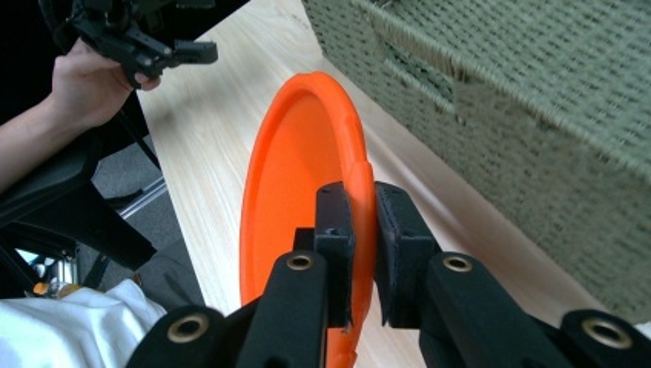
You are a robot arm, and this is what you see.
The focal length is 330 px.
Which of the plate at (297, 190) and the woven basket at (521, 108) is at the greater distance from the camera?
plate

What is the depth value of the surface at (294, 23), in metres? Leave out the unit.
0.473

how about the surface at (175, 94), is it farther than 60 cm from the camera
Nope.

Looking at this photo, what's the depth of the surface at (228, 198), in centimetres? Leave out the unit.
36.1

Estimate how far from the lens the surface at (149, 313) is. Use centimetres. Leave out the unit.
39.7

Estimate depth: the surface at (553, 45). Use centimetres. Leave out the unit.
30.6

